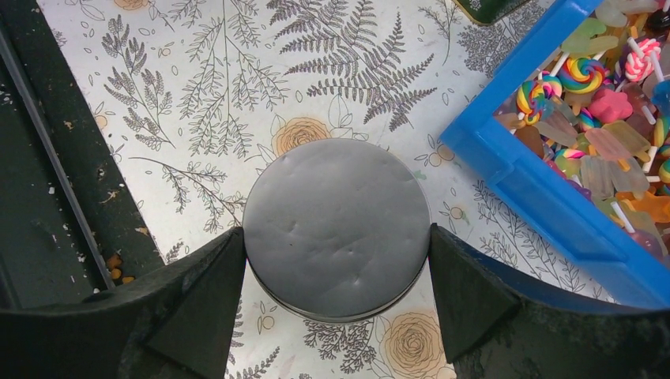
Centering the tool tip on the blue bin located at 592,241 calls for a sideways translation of 13 centimeters right.
